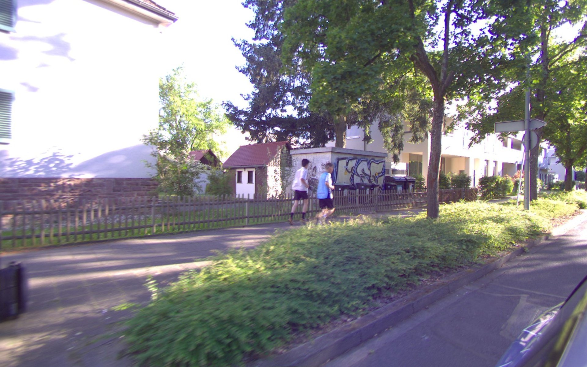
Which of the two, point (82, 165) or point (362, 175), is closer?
point (82, 165)

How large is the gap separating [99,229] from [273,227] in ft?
14.2

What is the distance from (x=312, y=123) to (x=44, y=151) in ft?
49.3

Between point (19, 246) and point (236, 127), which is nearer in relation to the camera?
point (19, 246)

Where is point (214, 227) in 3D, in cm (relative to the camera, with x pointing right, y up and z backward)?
(-189, -115, -762)

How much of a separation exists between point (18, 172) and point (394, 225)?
9608mm

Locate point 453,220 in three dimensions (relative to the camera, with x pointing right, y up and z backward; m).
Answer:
(4.17, -0.98, -7.70)

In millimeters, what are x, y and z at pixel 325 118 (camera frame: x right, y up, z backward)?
(2373, 3963, -20319)

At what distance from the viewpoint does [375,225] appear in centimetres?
620

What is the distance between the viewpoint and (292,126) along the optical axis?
23.4 m

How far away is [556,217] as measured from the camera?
11.6 m

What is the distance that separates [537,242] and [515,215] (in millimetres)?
1490

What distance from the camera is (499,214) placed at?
8276mm

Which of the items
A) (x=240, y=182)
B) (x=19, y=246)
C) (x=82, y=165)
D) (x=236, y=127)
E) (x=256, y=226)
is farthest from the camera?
(x=236, y=127)

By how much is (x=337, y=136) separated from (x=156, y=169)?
13360mm

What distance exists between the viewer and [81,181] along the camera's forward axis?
9.11m

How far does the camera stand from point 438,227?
19.5 ft

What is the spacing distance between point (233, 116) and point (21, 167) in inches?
503

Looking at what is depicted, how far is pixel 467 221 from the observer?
278 inches

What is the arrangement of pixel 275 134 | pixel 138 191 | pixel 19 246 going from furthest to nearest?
pixel 275 134, pixel 138 191, pixel 19 246

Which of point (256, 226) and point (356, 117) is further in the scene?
point (356, 117)

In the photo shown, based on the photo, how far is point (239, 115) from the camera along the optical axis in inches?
778

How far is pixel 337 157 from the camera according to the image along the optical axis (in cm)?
1518
